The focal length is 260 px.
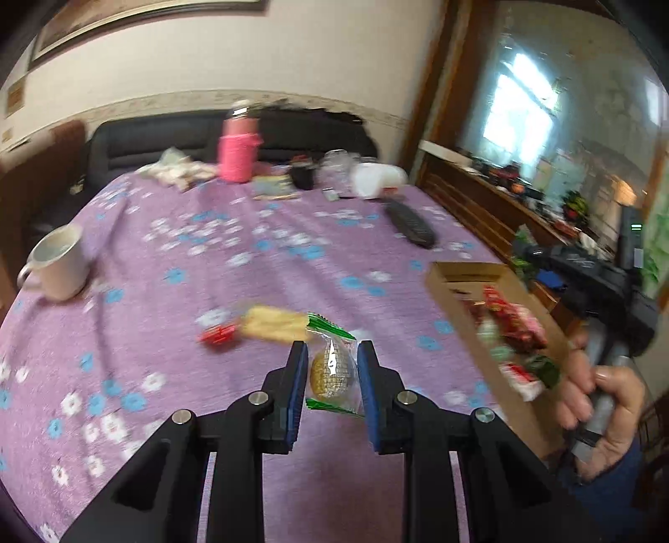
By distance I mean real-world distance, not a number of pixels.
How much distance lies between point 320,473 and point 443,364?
0.175 metres

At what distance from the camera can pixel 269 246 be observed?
348 millimetres

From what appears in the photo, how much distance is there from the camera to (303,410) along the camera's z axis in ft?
0.630

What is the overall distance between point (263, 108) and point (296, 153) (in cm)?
40.1

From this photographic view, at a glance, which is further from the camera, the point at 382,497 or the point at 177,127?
the point at 177,127

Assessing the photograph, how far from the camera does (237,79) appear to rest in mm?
1129

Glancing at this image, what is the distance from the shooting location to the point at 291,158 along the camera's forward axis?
4.363 ft

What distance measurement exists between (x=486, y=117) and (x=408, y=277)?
1434mm

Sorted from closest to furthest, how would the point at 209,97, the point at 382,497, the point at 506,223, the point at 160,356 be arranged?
the point at 382,497 → the point at 160,356 → the point at 506,223 → the point at 209,97

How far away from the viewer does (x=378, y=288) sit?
0.331 metres

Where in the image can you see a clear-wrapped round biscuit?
[333, 368]

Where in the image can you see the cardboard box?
[460,272]

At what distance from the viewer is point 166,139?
103.3 cm

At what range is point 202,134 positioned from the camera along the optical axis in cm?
111.0

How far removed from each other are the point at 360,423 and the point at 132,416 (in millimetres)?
194

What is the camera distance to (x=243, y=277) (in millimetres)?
296

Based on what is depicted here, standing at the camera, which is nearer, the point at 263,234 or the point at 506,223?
the point at 263,234

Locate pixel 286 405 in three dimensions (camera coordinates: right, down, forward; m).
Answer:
(-0.015, 0.041, 0.077)

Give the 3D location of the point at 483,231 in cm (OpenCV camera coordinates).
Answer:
(68.7, -22.5, 101.0)
